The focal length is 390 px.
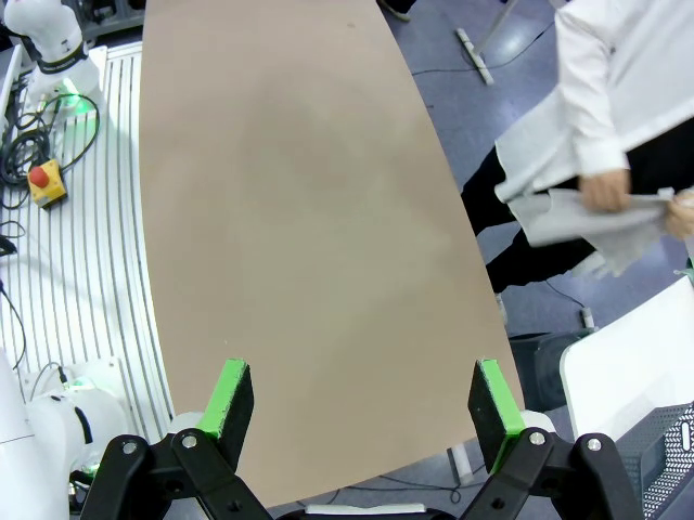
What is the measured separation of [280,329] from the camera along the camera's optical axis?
610 mm

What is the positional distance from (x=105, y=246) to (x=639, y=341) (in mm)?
1283

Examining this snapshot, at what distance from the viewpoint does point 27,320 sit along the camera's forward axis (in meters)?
0.61

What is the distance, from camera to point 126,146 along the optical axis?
0.76 meters

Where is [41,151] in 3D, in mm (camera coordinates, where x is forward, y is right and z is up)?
(678, -708, 272)

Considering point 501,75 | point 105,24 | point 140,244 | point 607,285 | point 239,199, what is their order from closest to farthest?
point 239,199, point 140,244, point 105,24, point 607,285, point 501,75

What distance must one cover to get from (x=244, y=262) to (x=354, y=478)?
39.4 centimetres

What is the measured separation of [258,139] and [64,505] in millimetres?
665

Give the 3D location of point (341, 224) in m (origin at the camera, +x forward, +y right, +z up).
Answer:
(0.684, -0.013, 0.077)

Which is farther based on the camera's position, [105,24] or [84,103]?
[105,24]

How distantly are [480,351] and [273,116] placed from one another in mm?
593

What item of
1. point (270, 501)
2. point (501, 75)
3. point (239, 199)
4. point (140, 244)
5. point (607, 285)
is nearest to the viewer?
point (270, 501)

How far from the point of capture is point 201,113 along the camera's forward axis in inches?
26.65

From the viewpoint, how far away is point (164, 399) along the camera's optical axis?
2.140ft

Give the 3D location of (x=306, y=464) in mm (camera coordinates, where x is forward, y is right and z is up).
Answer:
(560, -66, -306)

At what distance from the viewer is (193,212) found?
625 millimetres

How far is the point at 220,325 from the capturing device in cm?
58.9

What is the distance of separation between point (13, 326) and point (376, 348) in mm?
750

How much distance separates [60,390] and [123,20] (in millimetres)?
1792

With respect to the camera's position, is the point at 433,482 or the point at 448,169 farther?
the point at 433,482

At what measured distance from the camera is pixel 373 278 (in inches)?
26.43

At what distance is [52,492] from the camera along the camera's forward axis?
0.29 m

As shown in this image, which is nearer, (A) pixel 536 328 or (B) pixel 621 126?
(B) pixel 621 126
